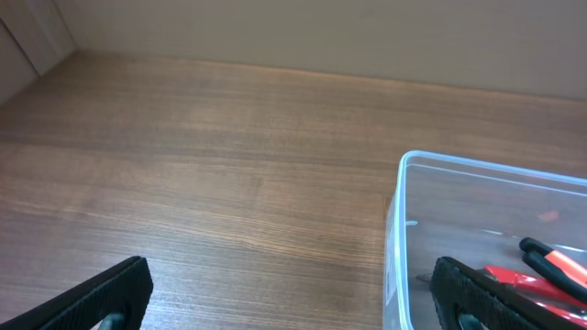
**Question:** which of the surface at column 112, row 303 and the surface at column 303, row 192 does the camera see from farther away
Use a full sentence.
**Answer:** In terms of distance to the camera, between the surface at column 112, row 303 and the surface at column 303, row 192 the larger belongs to the surface at column 303, row 192.

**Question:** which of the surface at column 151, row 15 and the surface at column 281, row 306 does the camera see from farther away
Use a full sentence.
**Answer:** In terms of distance to the camera, between the surface at column 151, row 15 and the surface at column 281, row 306 the larger belongs to the surface at column 151, row 15.

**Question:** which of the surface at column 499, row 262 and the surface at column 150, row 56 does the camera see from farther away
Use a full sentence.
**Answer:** In terms of distance to the camera, between the surface at column 499, row 262 and the surface at column 150, row 56 the larger belongs to the surface at column 150, row 56.

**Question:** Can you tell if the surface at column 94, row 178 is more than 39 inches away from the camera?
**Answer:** no

